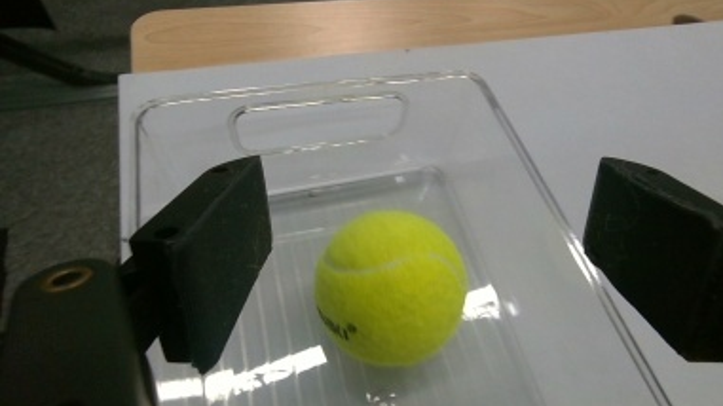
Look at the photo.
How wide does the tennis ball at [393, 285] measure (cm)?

6.0

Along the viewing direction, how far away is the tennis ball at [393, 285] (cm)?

14.9

